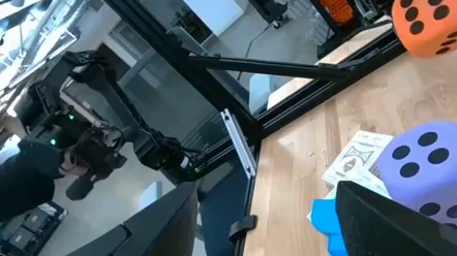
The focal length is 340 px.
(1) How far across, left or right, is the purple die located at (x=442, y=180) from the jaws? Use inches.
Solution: 6.2 inches to the right, approximately.
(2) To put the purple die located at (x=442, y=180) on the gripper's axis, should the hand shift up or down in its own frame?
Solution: Go down.
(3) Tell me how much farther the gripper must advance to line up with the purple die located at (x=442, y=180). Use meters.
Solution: Looks like 0.144 meters.
